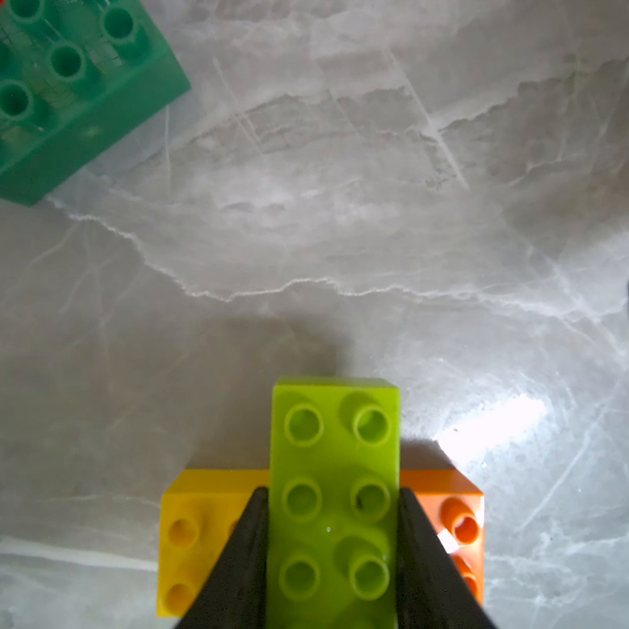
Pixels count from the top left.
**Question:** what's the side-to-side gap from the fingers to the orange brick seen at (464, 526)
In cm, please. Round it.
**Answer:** right 4 centimetres

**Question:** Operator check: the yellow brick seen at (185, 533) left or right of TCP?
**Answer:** left

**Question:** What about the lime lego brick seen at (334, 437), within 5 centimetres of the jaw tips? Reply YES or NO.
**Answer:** YES

